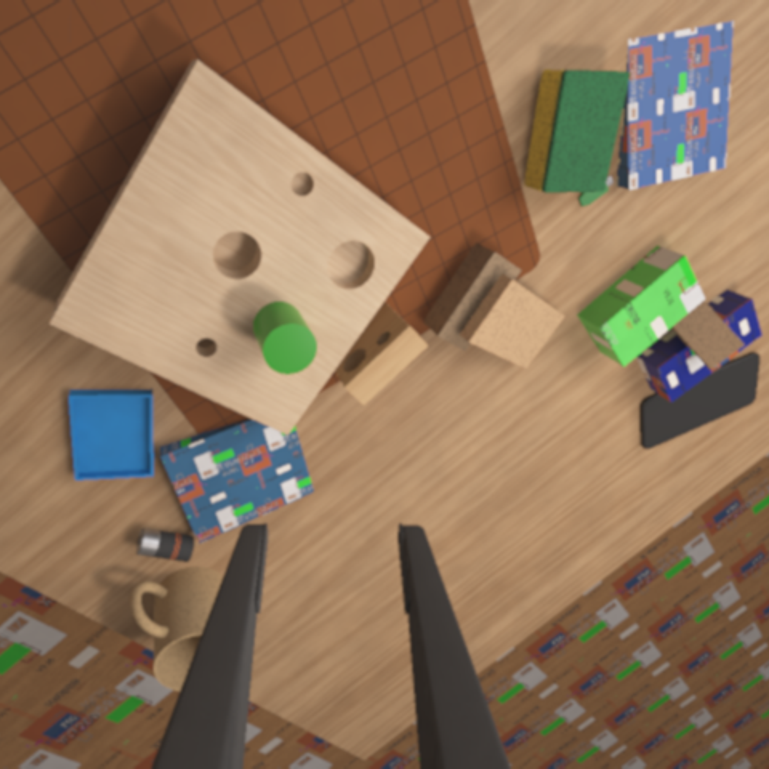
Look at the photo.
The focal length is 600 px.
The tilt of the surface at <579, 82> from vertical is 90 degrees.
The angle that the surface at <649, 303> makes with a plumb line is 90 degrees.
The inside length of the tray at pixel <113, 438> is 8.0 centimetres.
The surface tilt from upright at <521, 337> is 68 degrees.
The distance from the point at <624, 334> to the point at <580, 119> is 21.4 centimetres.
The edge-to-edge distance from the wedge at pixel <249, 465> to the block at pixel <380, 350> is 5.7 centimetres.
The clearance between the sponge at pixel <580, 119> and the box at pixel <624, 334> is 11.4 centimetres.
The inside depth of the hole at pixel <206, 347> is 1.8 centimetres.
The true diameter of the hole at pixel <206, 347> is 1.7 centimetres.
